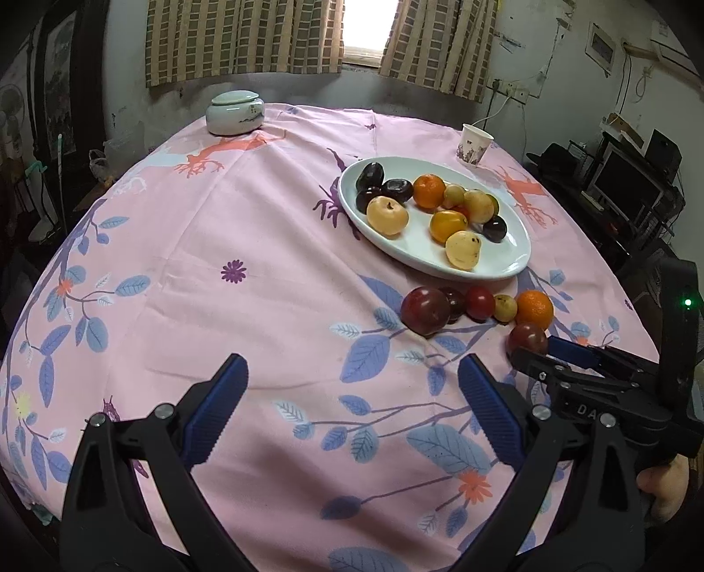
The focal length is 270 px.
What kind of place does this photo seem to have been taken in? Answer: An indoor room in a home
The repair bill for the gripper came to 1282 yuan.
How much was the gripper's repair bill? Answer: The repair bill was 1282 yuan.
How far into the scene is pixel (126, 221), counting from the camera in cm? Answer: Roughly 25.2 cm
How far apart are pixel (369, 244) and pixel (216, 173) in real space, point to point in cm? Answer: Roughly 27.1 cm
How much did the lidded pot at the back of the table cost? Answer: The photo doesn't show what the pot cost, so I can't tell.
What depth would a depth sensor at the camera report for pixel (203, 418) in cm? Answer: Roughly 6.9 cm
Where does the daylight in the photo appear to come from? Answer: Bright daylight comes in through the gap between the curtains at the back.
